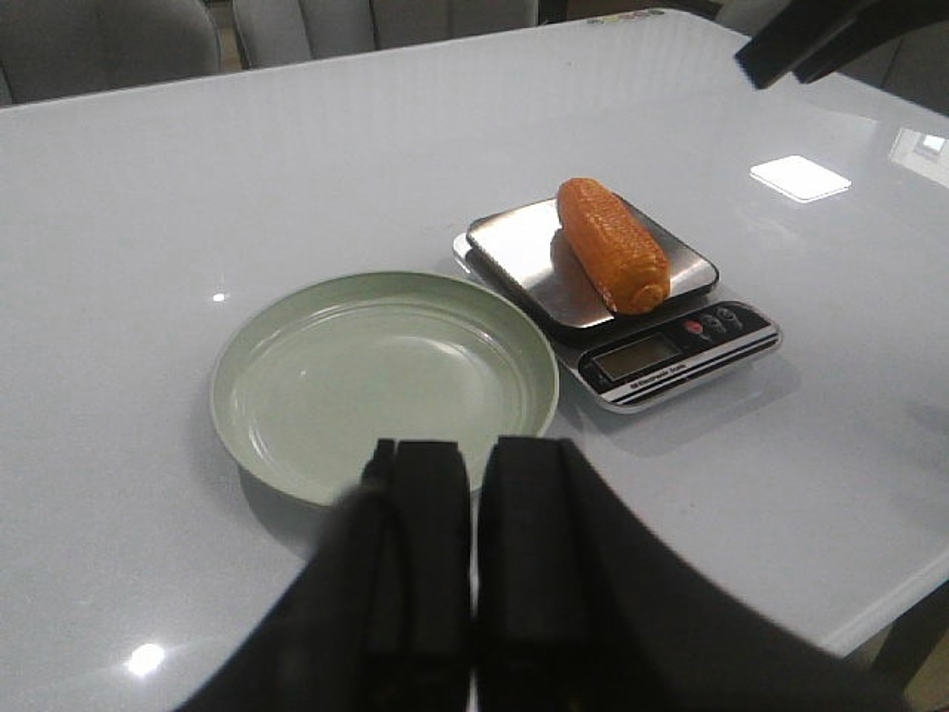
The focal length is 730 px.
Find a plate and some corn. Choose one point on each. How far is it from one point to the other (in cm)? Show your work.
Plate: pixel (361, 359), depth ≈ 45.8 cm
Corn: pixel (625, 263), depth ≈ 43.2 cm
Difference in the image plane ≈ 17.1 cm
Depth difference = 45.8 - 43.2 = 2.6 cm
Total distance = √(difference in the image plane² + depth difference²) = √(17.1² + 2.6²) = 17.3 cm
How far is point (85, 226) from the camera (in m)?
0.583
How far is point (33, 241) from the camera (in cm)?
56.4
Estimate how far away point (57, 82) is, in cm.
100.8
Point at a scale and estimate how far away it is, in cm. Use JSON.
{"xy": [633, 362], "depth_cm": 44.1}
